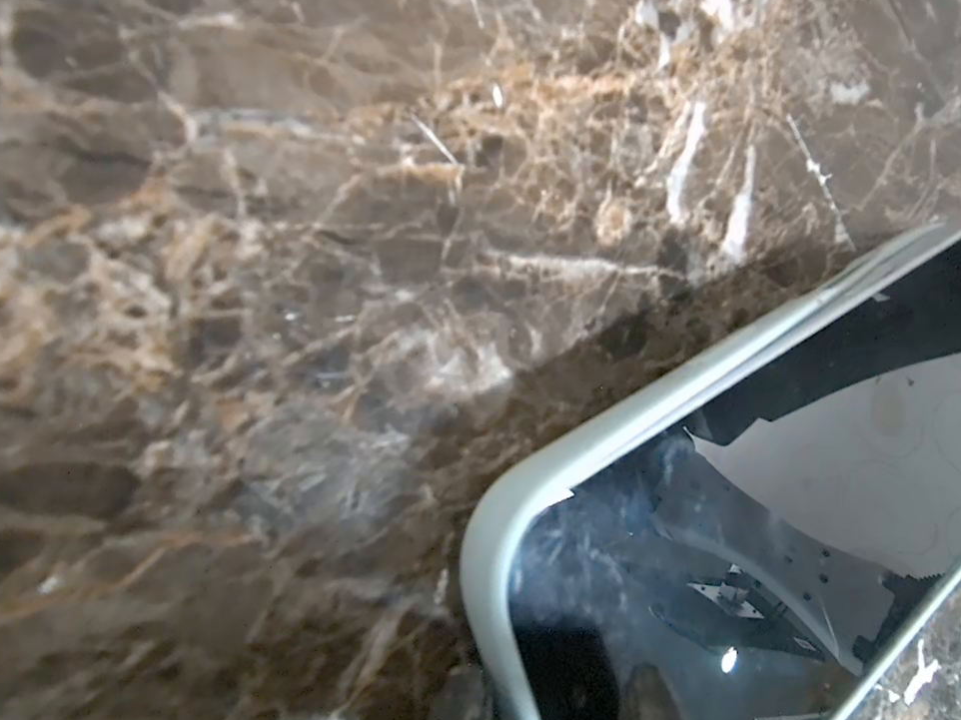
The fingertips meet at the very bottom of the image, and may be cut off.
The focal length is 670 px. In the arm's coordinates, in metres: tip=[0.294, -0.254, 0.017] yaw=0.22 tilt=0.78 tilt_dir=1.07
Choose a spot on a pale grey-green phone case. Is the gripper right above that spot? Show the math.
Pale grey-green phone case: at (485, 554)
Where the gripper would land: (547, 712)
Error right in the image ≈ -0.010 m
Error up in the image ≈ 0.022 m
Image right, in the arm's axes = (cos(yaw), sin(yaw)) = (cos(0.22), sin(0.22)) = (0.976, 0.218)
Image up, in the arm's axes = (-sin(yaw), cos(yaw)) = (-0.218, 0.976)
Move = error right × image right + error up × image up = -0.010 × (0.976, 0.218) + 0.022 × (-0.218, 0.976) = (-0.015, 0.019) m
Target = tip + move = (0.294, -0.254) + (-0.015, 0.019) = (0.279, -0.235) m
Distance to move = √((-0.015)² + 0.019²) = 0.024 m
Lined up (within 0.02 m)? 0.024 ≥ 0.02, so no
